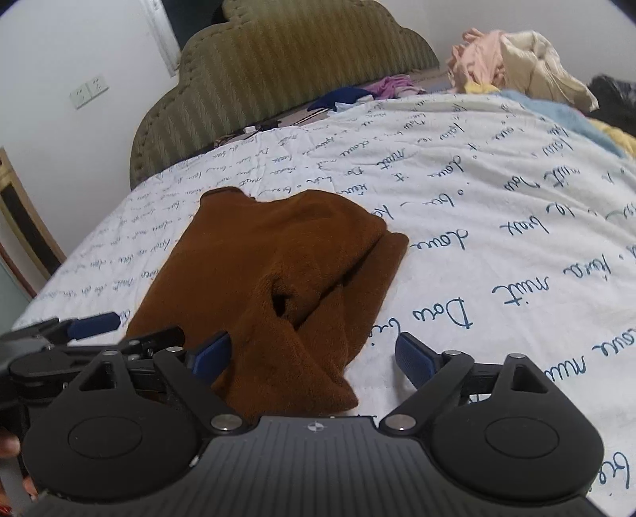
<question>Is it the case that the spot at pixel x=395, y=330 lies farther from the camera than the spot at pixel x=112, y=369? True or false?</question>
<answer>True.</answer>
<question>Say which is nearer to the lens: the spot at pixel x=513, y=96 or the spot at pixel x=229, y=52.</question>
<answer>The spot at pixel x=513, y=96.</answer>
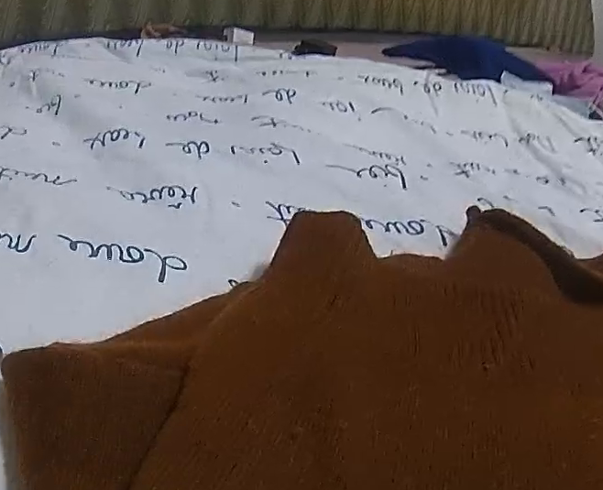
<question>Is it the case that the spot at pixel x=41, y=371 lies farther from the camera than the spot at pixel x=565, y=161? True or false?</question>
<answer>False.</answer>
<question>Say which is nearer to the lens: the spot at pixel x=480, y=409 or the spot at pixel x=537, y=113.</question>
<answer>The spot at pixel x=480, y=409.</answer>
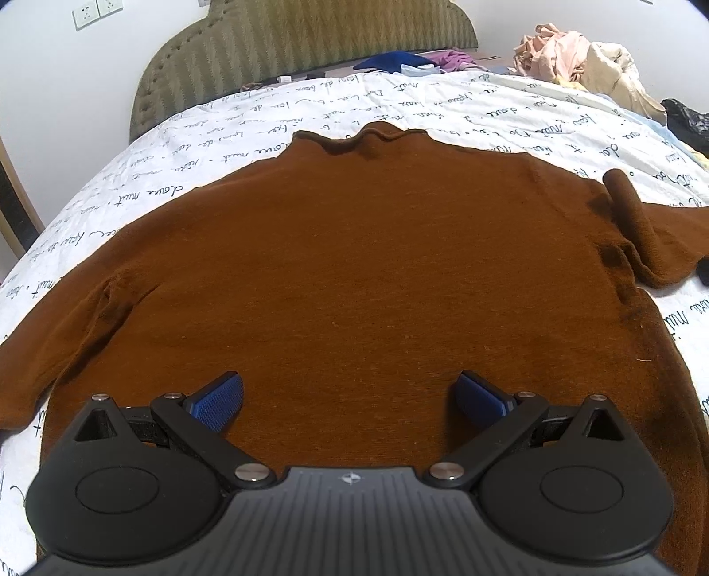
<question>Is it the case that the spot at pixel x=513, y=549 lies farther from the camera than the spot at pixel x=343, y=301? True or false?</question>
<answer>False.</answer>
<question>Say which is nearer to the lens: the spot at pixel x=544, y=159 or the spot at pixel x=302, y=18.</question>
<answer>The spot at pixel x=544, y=159.</answer>
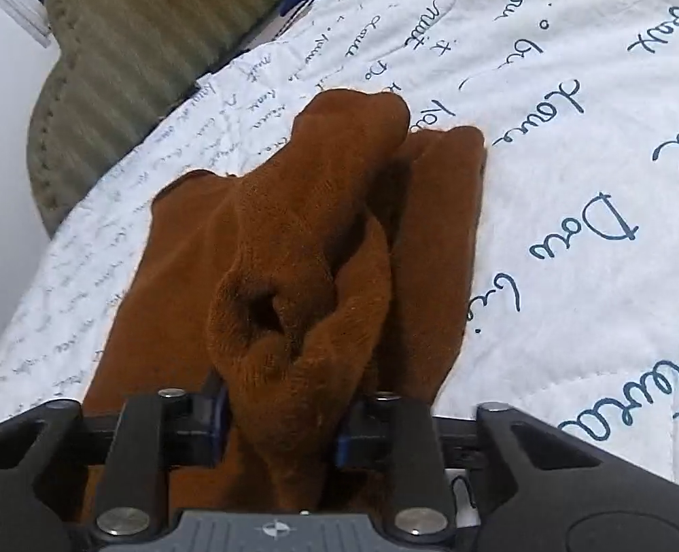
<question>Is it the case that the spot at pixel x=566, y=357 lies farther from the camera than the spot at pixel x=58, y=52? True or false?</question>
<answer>False.</answer>
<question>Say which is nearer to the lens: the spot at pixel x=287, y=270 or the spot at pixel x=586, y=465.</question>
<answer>The spot at pixel x=586, y=465.</answer>
